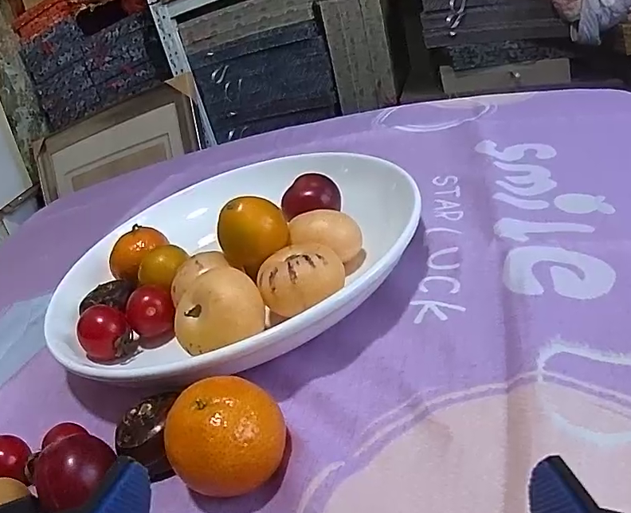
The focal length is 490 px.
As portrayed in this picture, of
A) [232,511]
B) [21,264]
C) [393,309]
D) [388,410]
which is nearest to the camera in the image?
[232,511]

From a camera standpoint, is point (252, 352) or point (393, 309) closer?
point (252, 352)

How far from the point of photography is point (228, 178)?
1.371 feet

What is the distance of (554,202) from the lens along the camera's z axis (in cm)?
31.0

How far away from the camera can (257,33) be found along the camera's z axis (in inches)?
49.66

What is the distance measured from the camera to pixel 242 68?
132.1cm

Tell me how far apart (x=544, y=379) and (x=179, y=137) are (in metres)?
1.309

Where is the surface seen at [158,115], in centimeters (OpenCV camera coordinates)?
(-44.8, -41.7, 132.3)

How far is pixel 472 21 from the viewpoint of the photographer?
1.109 meters

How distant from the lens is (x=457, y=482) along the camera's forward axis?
0.156 metres

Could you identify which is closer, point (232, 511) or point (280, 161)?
point (232, 511)

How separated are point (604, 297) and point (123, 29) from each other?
1559 millimetres

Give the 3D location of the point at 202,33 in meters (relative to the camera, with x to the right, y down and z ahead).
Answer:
(-0.325, -0.654, 1.289)

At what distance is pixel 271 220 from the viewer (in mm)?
259

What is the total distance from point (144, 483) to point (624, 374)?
18.7cm

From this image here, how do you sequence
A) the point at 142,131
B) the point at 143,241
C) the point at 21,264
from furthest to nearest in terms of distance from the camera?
the point at 142,131, the point at 21,264, the point at 143,241

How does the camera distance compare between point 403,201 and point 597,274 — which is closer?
point 597,274

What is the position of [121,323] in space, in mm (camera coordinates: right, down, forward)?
(-110, 35, 261)

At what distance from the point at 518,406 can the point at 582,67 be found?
1231 mm

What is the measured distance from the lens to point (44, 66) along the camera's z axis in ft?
4.760

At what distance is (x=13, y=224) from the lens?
56.53 inches

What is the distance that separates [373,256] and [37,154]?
1.583 meters

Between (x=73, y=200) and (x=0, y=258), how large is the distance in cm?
16.2
